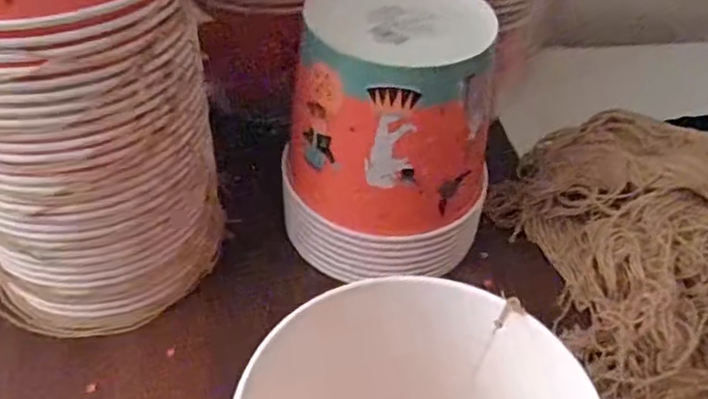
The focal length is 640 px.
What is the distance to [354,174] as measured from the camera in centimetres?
43.3

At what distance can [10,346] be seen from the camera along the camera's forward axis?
44.8 centimetres

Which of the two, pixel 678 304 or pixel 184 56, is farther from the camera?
pixel 678 304

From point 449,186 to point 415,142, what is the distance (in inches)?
2.00

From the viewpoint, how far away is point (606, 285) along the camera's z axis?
1.551ft

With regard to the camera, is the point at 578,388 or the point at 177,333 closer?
the point at 578,388

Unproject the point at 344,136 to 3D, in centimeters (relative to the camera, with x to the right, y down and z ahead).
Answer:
(-0.6, -4.1, 41.5)

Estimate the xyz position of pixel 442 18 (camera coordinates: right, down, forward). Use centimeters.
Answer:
(5.9, -12.1, 42.2)

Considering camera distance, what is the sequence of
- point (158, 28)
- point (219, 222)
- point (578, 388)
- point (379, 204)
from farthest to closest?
point (219, 222)
point (379, 204)
point (158, 28)
point (578, 388)

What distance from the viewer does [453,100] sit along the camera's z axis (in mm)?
403

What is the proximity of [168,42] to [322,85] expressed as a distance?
0.316 feet

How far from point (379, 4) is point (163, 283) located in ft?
0.818

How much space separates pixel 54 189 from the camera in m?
0.376

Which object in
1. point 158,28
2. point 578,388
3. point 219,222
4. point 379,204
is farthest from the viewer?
point 219,222

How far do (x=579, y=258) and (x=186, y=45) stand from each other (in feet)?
1.118

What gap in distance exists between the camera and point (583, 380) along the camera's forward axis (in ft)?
0.970

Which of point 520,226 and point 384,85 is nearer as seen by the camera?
point 384,85

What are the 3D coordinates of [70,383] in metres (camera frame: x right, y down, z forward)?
(-0.185, 0.120, 0.431)

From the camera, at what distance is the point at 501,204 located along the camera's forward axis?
0.556 metres

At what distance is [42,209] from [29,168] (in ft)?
0.090

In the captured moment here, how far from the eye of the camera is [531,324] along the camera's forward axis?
316mm

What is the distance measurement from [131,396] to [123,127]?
0.598ft

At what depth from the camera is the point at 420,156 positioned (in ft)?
1.379
